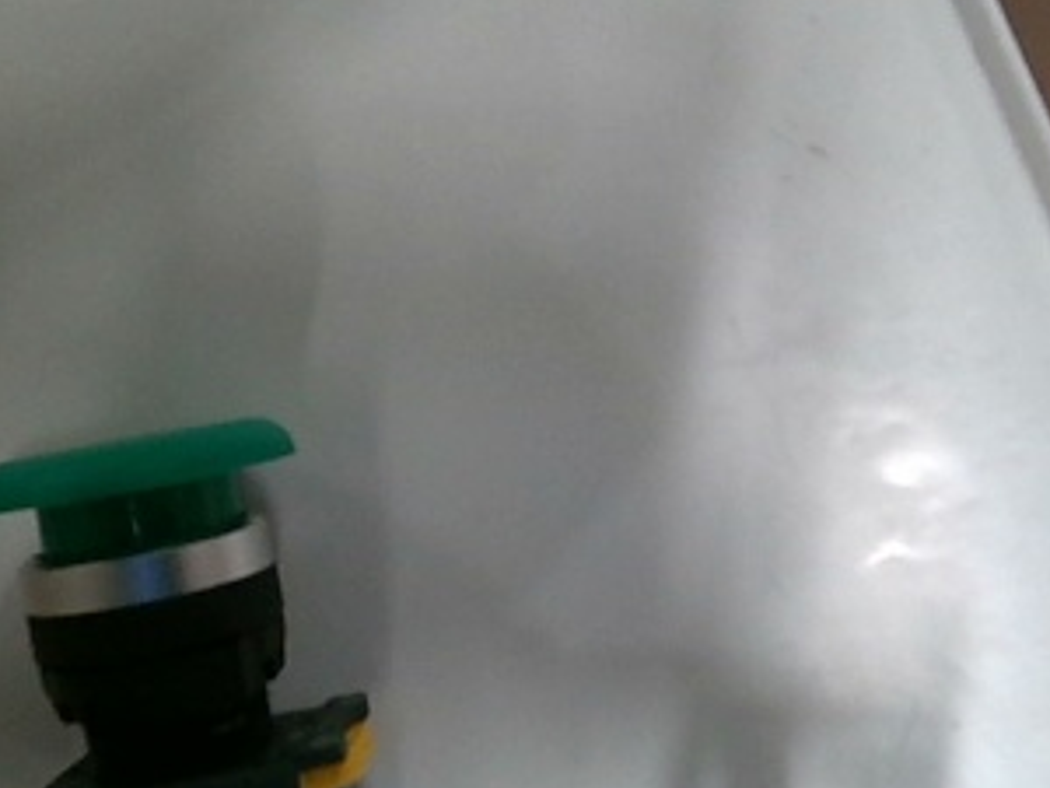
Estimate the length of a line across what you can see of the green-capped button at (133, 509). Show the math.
Actual span: about 1.2 cm
Opposite edges: (121, 443), (141, 549)
Span in the image = sqrt((141 - 121)^2 + (549 - 443)^2) = 108 px
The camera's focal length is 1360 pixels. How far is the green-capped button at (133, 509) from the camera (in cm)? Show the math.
Distance = focal length * actual span / span in the image = 1360 * 1.2 / 108 = 15.1 cm
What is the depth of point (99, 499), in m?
0.148
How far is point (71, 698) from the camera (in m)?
0.150
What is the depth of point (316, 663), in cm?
17.7
